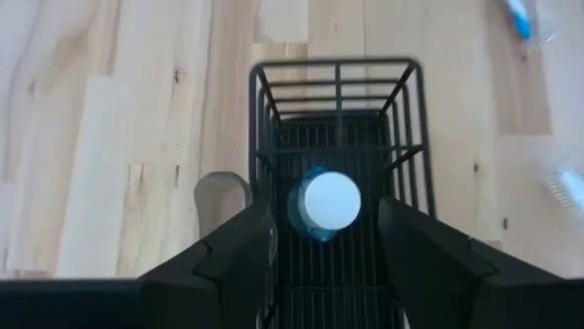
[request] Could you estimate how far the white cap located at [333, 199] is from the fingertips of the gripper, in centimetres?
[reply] 2.5
